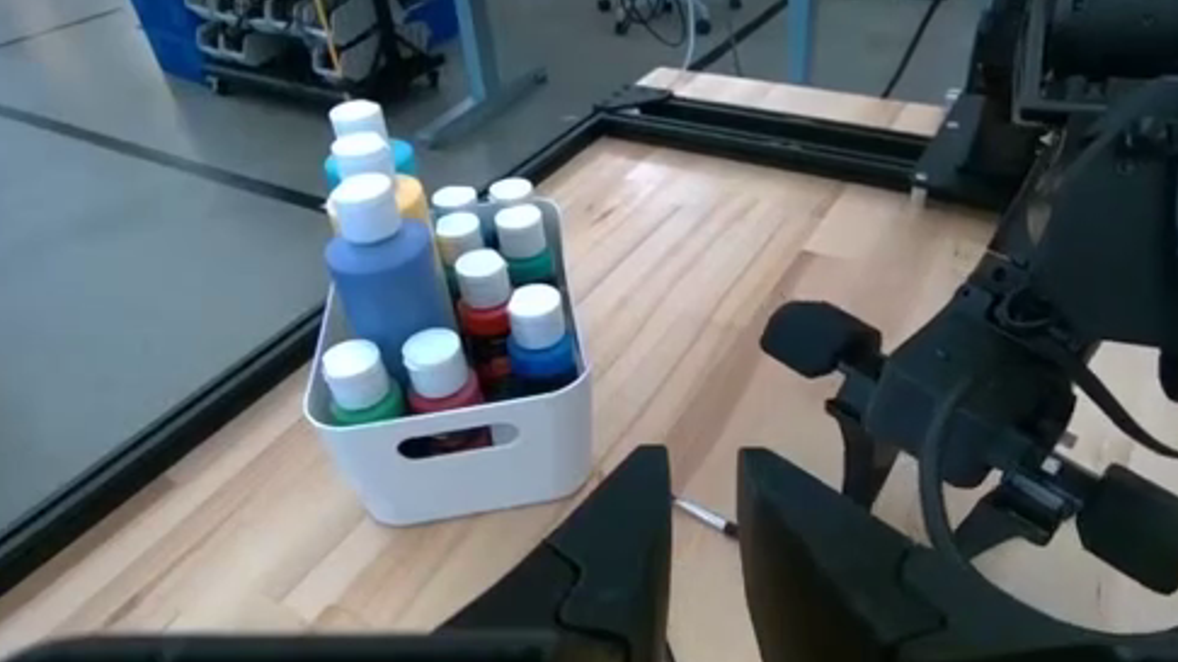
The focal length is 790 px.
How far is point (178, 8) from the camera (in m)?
3.211
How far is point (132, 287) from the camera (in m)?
2.190
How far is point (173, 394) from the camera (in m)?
1.822
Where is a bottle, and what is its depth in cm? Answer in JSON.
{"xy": [393, 294], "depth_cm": 36.3}
